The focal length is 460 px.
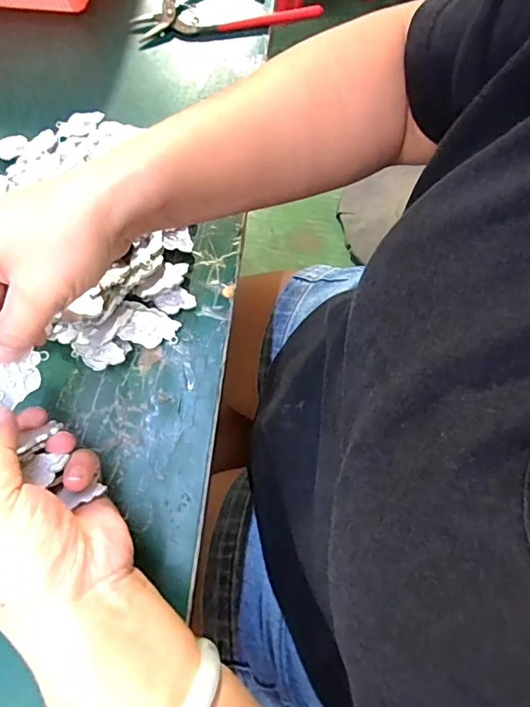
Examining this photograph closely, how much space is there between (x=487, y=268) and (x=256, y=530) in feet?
0.97

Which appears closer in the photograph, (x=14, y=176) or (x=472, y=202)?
(x=472, y=202)

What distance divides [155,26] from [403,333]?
0.36 metres

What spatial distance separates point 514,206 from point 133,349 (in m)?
0.23

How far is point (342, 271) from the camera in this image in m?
0.49

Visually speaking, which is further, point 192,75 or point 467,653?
point 192,75

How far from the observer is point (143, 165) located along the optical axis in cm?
21.3

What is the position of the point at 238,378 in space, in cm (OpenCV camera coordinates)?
(-3.2, 2.7, 54.8)

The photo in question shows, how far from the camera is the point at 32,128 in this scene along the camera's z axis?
354 millimetres

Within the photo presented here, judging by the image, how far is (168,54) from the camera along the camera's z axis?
37.3 cm

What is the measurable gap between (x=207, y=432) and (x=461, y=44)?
249 mm

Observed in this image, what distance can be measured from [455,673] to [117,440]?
0.21 meters

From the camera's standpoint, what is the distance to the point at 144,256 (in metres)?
0.30

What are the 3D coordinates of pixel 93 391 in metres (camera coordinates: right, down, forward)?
(-0.110, 0.023, 0.298)

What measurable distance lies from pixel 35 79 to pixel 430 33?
12.65 inches

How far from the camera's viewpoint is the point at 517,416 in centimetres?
15.8

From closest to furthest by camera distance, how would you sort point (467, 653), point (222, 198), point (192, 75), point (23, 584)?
1. point (467, 653)
2. point (23, 584)
3. point (222, 198)
4. point (192, 75)

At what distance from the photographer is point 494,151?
0.18m

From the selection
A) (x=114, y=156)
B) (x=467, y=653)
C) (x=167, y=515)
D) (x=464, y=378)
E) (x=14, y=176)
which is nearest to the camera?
(x=467, y=653)

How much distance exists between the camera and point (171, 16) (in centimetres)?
37.2

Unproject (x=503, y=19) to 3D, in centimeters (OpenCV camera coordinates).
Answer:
(10.7, -15.0, 19.6)

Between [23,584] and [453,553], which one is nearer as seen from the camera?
[453,553]

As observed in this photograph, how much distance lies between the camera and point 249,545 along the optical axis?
1.296 ft
